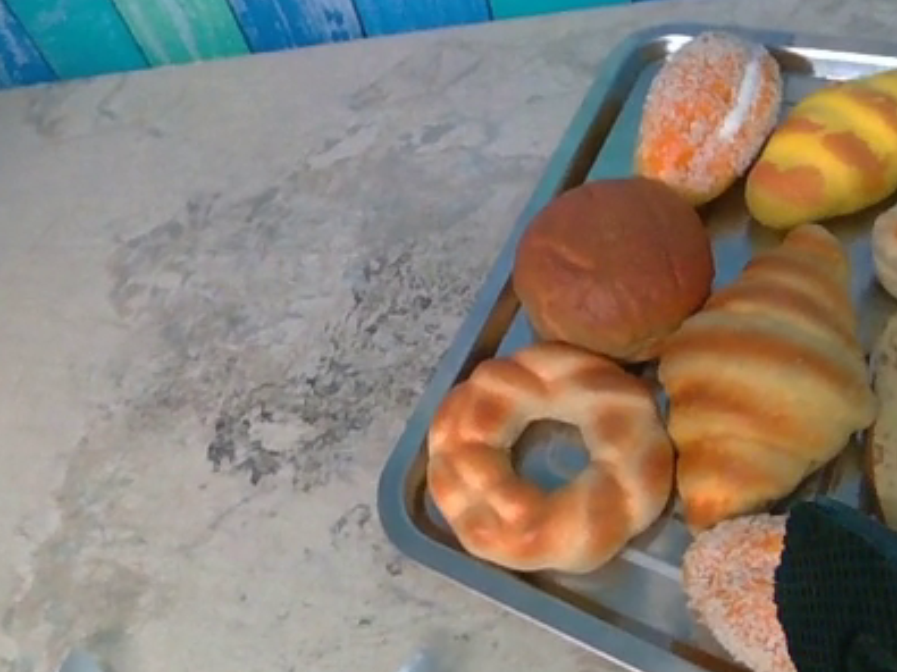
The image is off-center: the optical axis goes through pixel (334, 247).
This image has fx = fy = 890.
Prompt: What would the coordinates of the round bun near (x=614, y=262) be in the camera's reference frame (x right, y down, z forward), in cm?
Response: (12.6, 0.7, 39.9)

